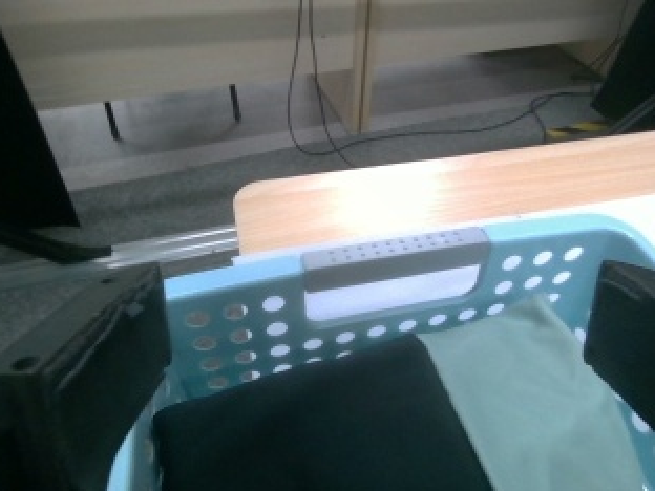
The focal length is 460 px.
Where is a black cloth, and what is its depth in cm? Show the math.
Pixel: (341, 431)
Opposite edges: (154, 419), (458, 419)
Apparent size = 458 - 154 = 304 px
Real size: about 9.5 cm
Depth = focal length * real size / apparent size = 460 * 9.5 / 304 = 14.4 cm
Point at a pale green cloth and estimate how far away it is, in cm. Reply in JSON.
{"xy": [534, 406], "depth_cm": 14.6}
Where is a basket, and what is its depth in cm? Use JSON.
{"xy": [259, 322], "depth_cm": 18.8}
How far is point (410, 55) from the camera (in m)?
1.416
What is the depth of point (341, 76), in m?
1.495
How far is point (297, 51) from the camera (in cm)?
126.4
